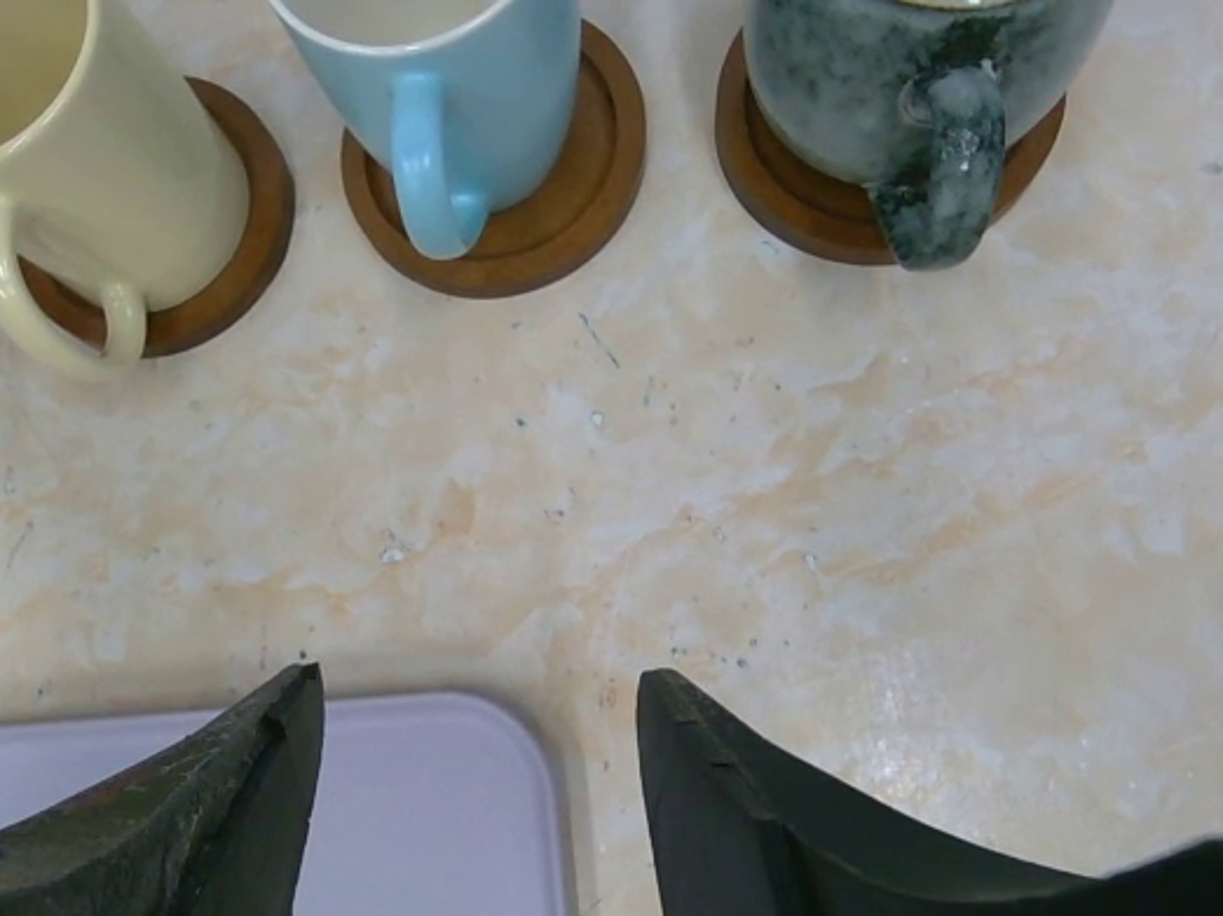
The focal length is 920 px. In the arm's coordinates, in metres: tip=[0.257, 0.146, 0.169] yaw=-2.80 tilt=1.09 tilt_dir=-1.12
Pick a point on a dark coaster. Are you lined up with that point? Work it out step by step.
Dark coaster: pixel (533, 244)
Going straight down, the gripper lands at: (579, 727)
Gap right in the picture: about -0.012 m
Gap up in the picture: about 0.163 m
Picture right, in the arm's axes = (cos(yaw), sin(yaw)) = (cos(-2.80), sin(-2.80)) = (-0.942, -0.335)
Picture up, in the arm's axes = (-sin(yaw), cos(yaw)) = (0.335, -0.942)
Move = gap right * picture right + gap up * picture up = -0.012 * (-0.942, -0.335) + 0.163 * (0.335, -0.942) = (0.066, -0.150) m
New position = tip + move = (0.257, 0.146) + (0.066, -0.150) = (0.323, -0.004) m
Distance to move = sqrt(0.066^2 + (-0.150)^2) = 0.164 m
Lined up (within 0.02 m)? 0.164 >= 0.02, so no
